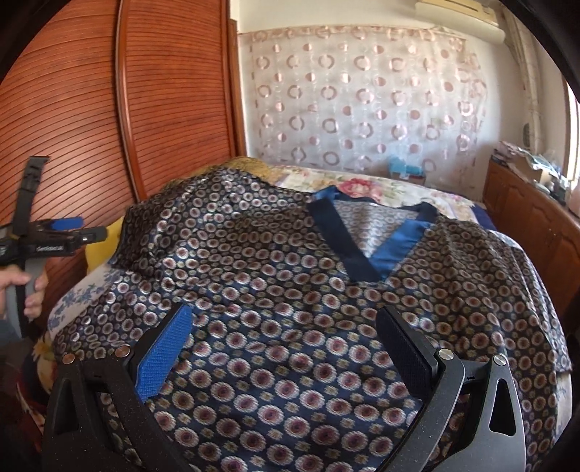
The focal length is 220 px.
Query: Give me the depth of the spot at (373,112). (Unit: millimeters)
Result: approx. 1588 millimeters
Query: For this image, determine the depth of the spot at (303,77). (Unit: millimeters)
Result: approx. 1621 millimeters
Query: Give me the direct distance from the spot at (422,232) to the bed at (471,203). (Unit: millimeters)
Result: approx. 1210 millimeters
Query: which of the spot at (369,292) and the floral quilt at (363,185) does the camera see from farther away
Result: the floral quilt at (363,185)
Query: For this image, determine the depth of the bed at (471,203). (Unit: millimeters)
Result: approx. 996 millimeters
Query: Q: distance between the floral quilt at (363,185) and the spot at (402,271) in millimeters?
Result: approx. 1056 millimeters
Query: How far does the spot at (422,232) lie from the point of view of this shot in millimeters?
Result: approx. 277 millimeters
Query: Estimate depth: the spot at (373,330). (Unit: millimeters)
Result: approx. 164 millimeters
